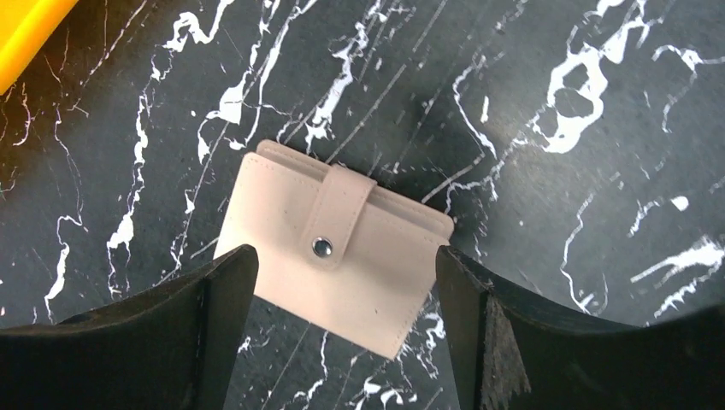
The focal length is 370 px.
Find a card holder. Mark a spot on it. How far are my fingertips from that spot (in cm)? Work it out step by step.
Where the fingertips would meet: pixel (343, 252), depth ≈ 14.9 cm
Card holder: pixel (345, 239), depth ≈ 16.7 cm
Forward = object depth - fingertip depth = 16.7 - 14.9 = 1.8 cm
Right of the fingertips ≈ 0.0 cm
Down from the fingertips ≈ -0.4 cm
Straight-line distance = √(forward² + right² + down²) = √(1.8² + 0.0² + (-0.4)²) = 1.8 cm
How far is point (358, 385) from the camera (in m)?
0.213
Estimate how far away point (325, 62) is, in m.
0.173
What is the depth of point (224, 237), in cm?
18.4
